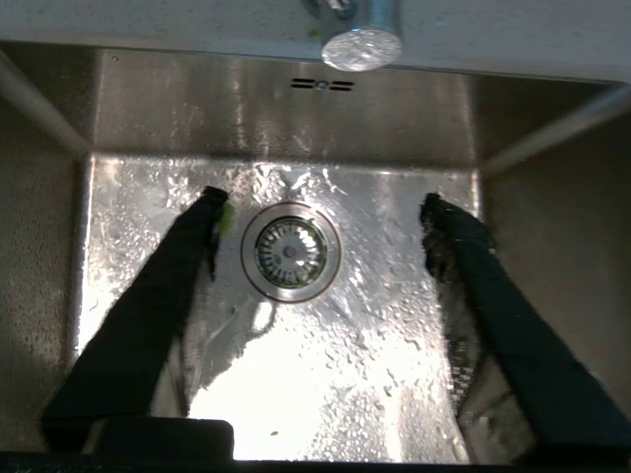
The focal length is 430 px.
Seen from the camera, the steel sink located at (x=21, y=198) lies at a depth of 340 millimeters.
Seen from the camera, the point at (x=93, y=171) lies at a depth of 457 millimeters.
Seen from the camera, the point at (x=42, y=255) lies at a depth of 378 millimeters.
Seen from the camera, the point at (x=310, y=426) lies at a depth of 471 millimeters.
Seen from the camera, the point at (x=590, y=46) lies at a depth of 337 millimeters.
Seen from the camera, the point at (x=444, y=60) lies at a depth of 315 millimeters.
